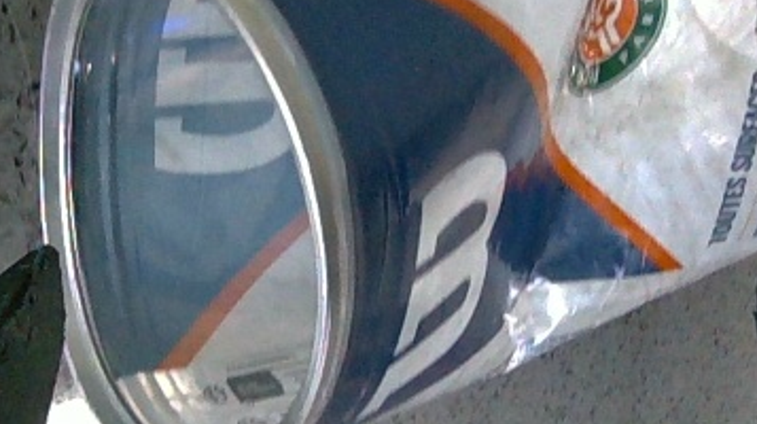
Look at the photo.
1. What is the distance that the fingertips are from the can?
0.6 inches
